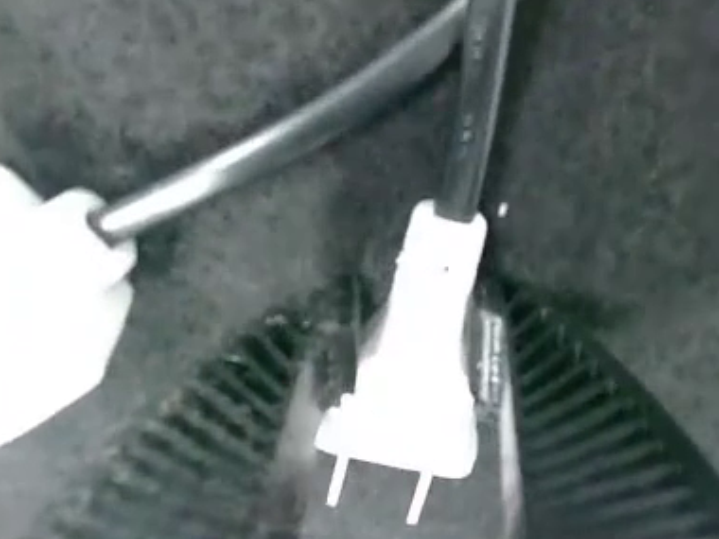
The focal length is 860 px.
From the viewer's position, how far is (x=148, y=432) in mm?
100

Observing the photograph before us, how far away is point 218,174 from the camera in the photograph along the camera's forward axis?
4.07 inches

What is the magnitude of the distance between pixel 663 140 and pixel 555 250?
0.79 inches

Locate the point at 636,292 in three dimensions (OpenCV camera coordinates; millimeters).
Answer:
(37, 3, 112)

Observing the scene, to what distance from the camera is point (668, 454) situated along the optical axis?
9.2 centimetres

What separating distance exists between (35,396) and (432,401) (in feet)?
0.163

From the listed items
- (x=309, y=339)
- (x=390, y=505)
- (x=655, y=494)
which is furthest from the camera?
(x=390, y=505)

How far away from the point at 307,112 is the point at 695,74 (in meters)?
0.044

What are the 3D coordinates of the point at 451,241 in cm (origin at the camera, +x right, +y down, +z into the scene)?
(1.1, -0.3, 10.6)

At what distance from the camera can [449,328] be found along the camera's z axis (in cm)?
11.2

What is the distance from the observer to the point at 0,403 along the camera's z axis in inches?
4.26

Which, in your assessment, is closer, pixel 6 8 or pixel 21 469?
pixel 6 8

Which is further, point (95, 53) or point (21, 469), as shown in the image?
point (21, 469)

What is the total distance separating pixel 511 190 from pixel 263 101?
0.032 meters

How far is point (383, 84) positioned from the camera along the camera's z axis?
0.312 feet

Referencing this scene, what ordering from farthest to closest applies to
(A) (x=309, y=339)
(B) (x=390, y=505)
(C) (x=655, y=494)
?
(B) (x=390, y=505), (A) (x=309, y=339), (C) (x=655, y=494)

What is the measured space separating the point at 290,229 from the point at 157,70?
0.085ft

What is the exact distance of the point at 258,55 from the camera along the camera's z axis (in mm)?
95

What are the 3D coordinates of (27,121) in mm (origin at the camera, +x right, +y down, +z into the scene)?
(-39, -18, 104)

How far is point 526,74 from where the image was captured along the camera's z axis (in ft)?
0.308

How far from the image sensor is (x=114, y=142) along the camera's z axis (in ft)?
0.343

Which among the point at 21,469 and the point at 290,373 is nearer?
the point at 290,373
